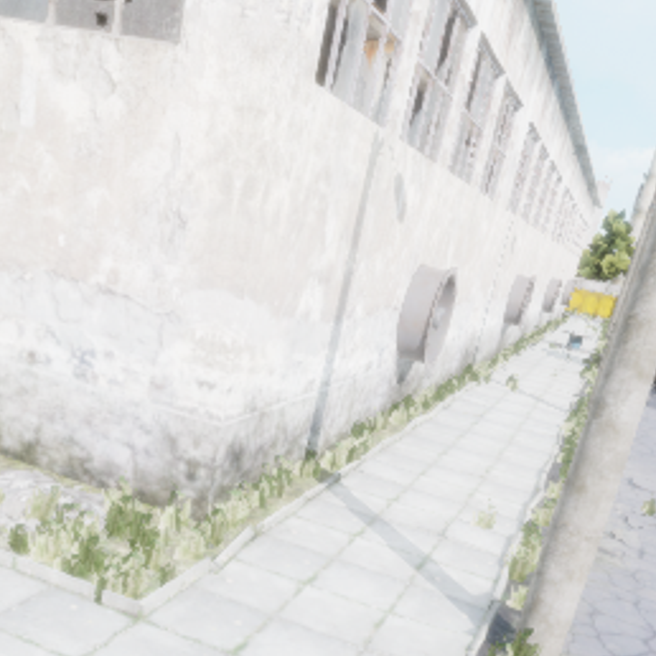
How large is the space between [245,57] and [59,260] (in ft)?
11.0

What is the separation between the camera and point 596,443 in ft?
25.7

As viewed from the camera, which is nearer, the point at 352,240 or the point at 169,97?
the point at 169,97

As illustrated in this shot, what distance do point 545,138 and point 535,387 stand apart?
9089 millimetres

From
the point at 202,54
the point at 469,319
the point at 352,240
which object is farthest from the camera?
the point at 469,319

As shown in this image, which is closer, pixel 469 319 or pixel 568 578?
pixel 568 578

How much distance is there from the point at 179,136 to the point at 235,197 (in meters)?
0.97

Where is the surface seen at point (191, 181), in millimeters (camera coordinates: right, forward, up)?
(-1591, 9976, 1582)

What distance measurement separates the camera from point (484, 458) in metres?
16.9

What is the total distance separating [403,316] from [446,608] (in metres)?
9.01

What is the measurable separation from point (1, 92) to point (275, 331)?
4426 mm

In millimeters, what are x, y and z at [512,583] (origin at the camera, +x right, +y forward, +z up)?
(2423, 10300, -3363)

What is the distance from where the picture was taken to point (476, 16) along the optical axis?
1733 centimetres

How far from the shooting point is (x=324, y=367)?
44.0 feet

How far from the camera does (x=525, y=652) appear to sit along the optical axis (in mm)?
7902

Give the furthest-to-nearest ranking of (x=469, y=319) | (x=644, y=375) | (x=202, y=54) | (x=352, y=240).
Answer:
(x=469, y=319) > (x=352, y=240) > (x=202, y=54) > (x=644, y=375)

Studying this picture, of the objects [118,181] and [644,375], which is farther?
[118,181]

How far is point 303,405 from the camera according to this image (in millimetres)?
12874

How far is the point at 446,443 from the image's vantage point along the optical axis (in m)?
17.6

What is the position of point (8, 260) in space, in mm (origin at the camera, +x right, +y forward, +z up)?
(-4161, 10881, 790)

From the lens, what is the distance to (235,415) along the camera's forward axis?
10.4 meters

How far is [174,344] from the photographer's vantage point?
10.2 meters

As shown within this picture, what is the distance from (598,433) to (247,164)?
486cm
